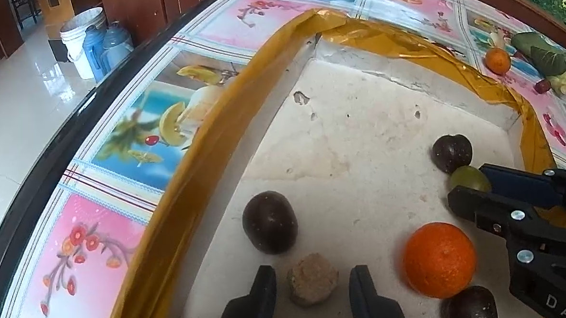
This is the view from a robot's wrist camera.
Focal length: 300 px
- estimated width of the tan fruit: 0.9 inches
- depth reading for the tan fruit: 4.7 inches
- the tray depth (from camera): 4.7 inches
